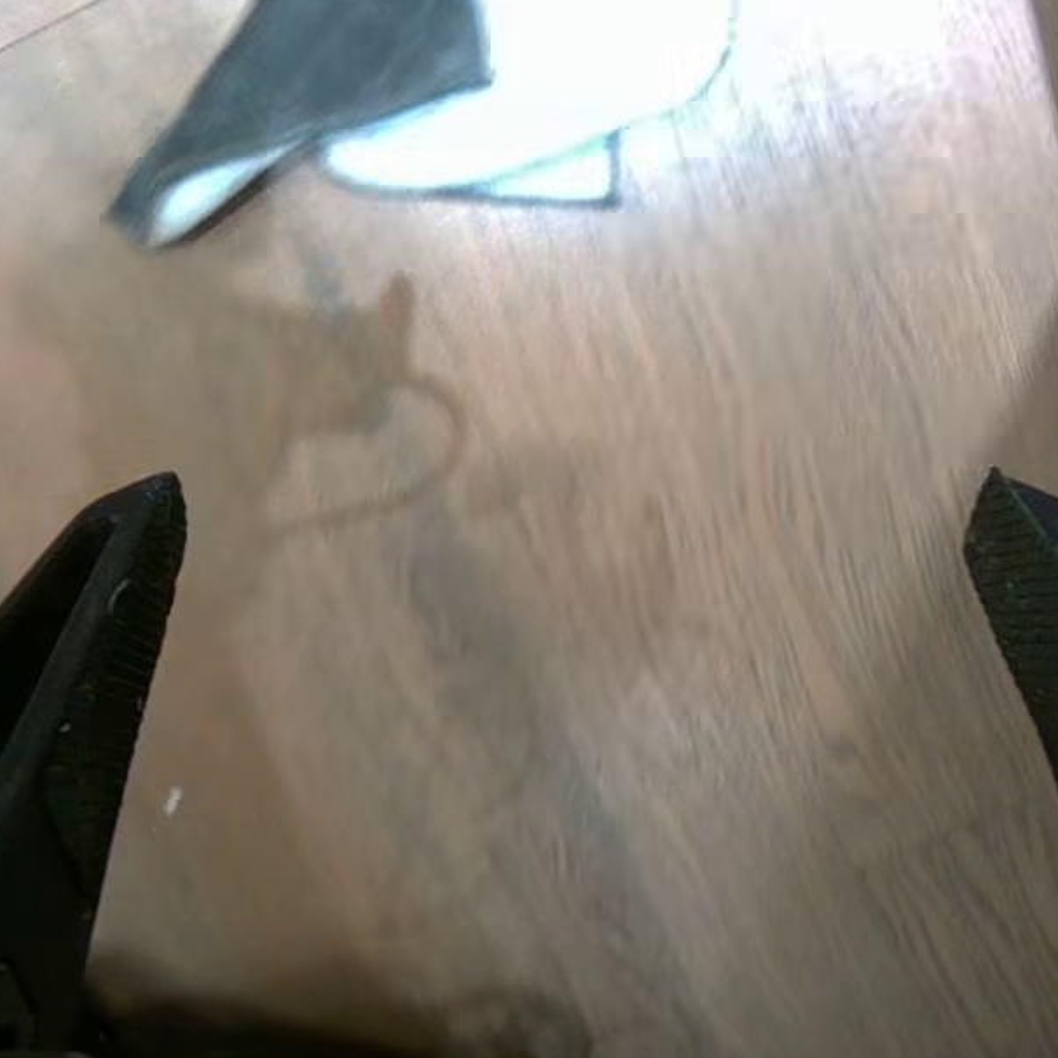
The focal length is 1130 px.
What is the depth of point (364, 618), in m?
0.61
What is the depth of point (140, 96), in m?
0.52
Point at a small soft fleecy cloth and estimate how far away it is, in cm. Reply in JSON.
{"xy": [596, 27], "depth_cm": 51.3}
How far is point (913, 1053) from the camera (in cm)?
73.2
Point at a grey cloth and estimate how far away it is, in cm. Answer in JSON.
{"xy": [355, 44], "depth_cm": 50.3}
